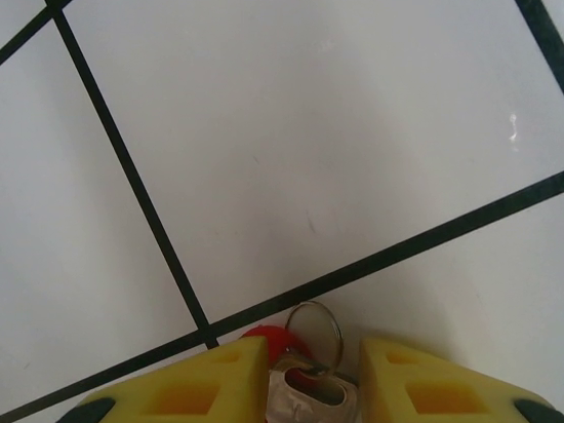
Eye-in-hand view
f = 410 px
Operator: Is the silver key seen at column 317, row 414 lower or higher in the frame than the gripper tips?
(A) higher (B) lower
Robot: (B) lower
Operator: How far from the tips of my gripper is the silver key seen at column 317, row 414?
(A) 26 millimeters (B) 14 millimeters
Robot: (B) 14 millimeters
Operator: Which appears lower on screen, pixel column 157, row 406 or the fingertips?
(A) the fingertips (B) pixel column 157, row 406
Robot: (B) pixel column 157, row 406
